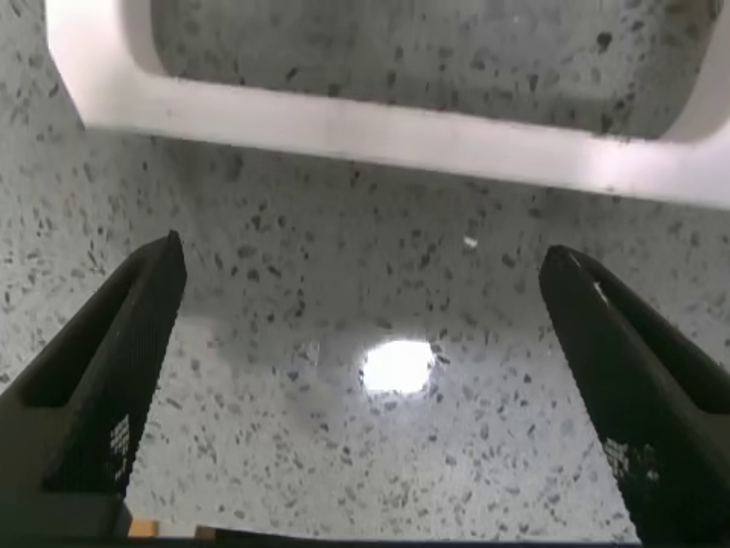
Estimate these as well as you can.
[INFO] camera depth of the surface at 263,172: 130 mm
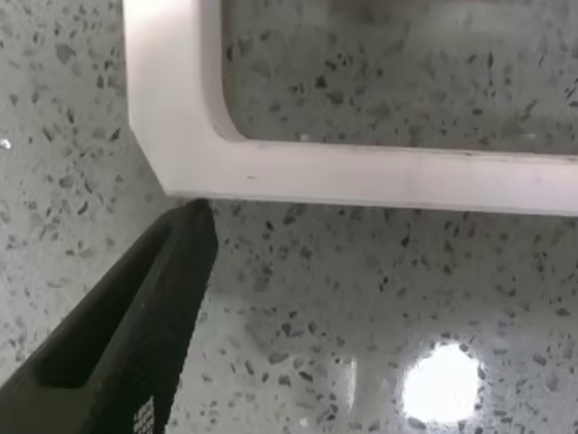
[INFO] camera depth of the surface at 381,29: 135 mm
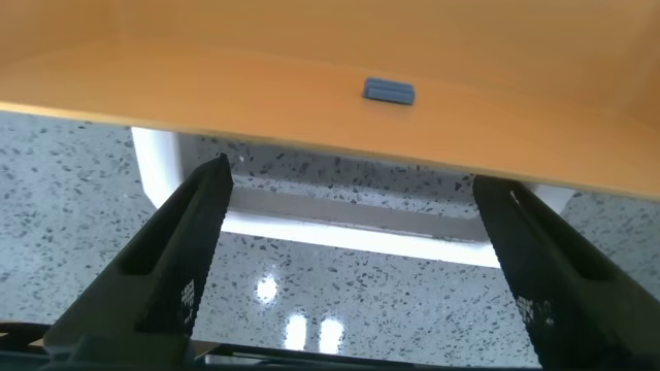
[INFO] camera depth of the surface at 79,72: 81 mm
